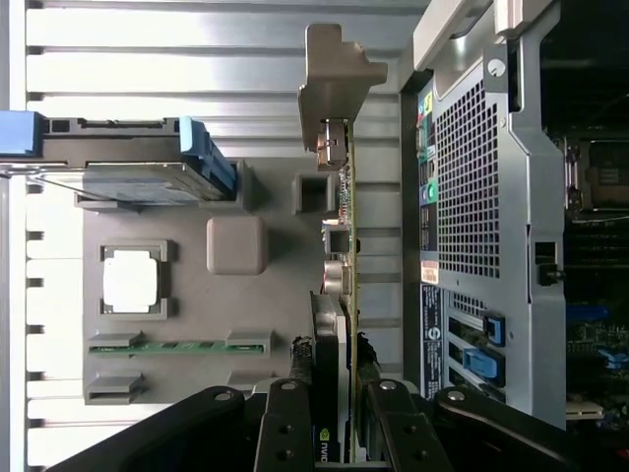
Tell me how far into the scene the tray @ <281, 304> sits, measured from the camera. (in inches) ~13.0 inches
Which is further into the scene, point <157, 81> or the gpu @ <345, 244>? Point <157, 81>
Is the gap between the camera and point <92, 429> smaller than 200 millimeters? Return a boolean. False
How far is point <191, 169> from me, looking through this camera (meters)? ~0.192 meters
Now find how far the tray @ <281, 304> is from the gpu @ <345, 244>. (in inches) ~7.8 inches
